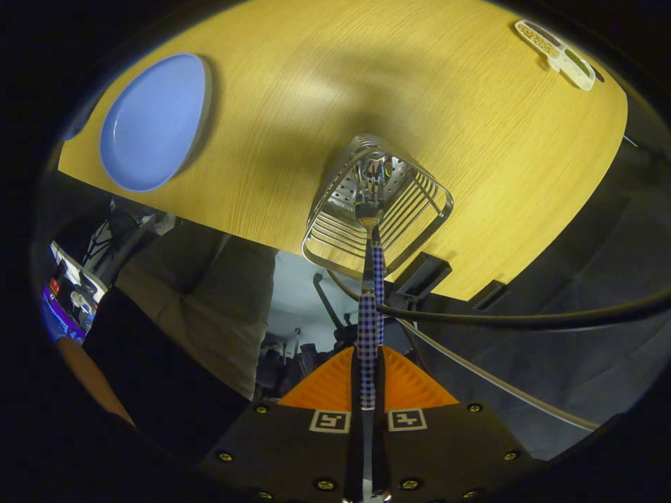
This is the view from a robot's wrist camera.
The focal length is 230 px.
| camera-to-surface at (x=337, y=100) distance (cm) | 17 |
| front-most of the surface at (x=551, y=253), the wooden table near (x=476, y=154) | wooden table near (x=476, y=154) |
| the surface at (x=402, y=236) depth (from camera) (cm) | 28 |
